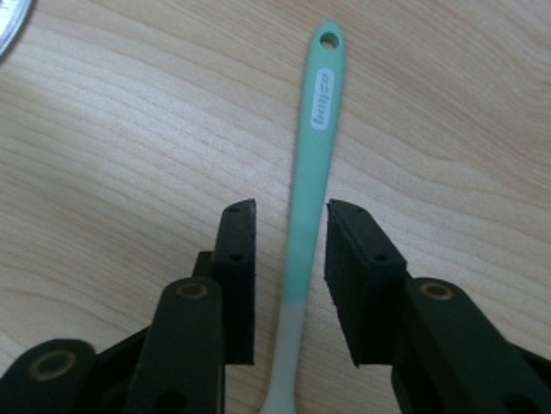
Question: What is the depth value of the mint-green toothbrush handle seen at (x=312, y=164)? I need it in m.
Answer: ~0.14 metres.

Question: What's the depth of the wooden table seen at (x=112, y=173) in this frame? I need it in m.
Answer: ~0.14 metres.

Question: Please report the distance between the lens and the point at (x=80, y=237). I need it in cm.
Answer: ~14 centimetres.

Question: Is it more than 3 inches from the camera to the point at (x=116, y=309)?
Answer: Yes.

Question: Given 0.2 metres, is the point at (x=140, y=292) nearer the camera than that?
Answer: Yes.

